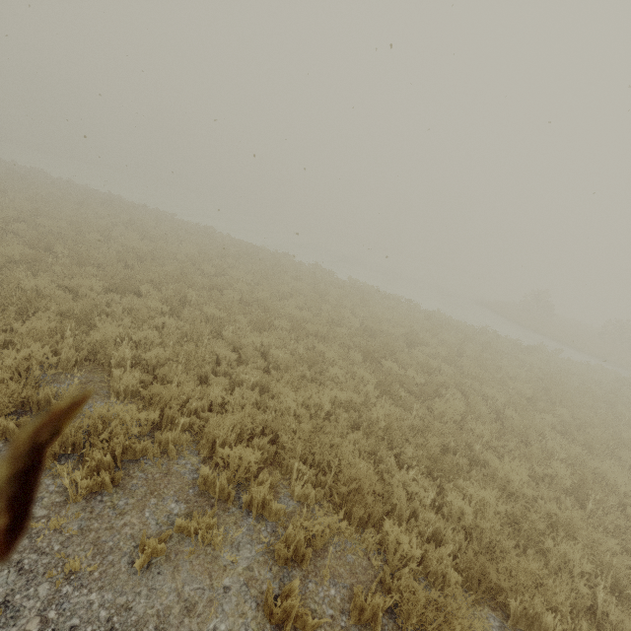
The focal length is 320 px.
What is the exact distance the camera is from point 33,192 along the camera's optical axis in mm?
17016

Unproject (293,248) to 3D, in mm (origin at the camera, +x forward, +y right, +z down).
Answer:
(29484, -2073, -6219)

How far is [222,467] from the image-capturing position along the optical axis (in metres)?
4.41

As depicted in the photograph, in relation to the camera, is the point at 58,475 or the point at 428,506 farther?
the point at 428,506

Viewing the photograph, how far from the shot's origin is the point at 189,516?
3.63 m

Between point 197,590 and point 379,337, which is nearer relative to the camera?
point 197,590

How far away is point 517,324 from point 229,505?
26427mm

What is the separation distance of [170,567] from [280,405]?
2869 millimetres

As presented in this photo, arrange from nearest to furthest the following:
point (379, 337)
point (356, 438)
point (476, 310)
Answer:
point (356, 438) < point (379, 337) < point (476, 310)

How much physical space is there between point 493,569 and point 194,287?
9.63 m

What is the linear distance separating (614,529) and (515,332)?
18.7m

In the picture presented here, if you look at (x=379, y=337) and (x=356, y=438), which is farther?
(x=379, y=337)

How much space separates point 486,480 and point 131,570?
17.5 ft

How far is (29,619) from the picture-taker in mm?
2514

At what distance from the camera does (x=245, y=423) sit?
506cm

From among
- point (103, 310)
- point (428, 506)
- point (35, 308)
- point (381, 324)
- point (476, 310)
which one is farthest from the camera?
point (476, 310)

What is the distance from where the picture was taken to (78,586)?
9.14 feet

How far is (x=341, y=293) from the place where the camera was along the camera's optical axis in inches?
592

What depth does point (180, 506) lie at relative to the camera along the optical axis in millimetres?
3705

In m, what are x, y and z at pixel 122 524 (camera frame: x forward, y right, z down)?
(3.35, -2.05, 2.22)
